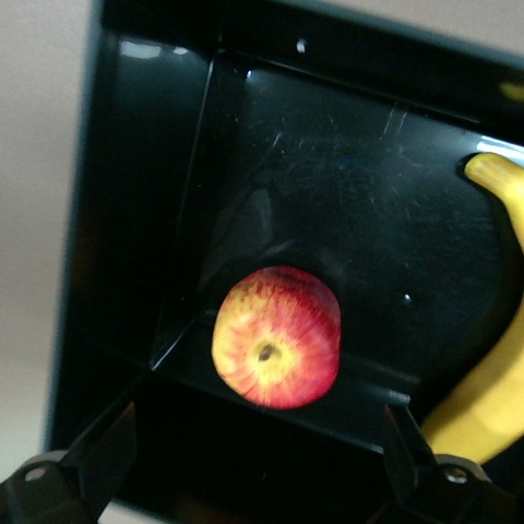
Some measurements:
Query: Which way does the box at pixel (153,163) travel if it's shoved outward, away from the photo's middle, left or right? Return JSON.
Result: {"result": "left"}
Query: One statement says the box at pixel (153,163) is right of the image centre; another says it is left. Which should be rejected, the second or the first? Return JSON.
Result: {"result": "the first"}
